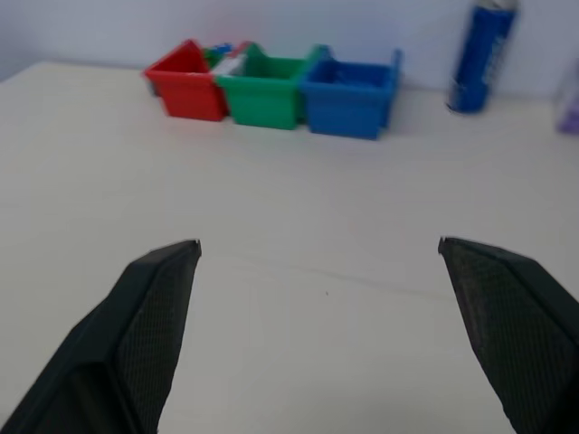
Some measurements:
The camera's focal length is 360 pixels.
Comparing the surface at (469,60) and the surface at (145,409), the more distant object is the surface at (469,60).
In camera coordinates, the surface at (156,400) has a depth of 7.0 centimetres.
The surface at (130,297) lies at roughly 6.6 centimetres from the camera.
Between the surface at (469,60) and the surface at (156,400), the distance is 61.2 centimetres.
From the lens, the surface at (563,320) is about 6.0 centimetres away.
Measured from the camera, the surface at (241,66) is 59.4 centimetres away.
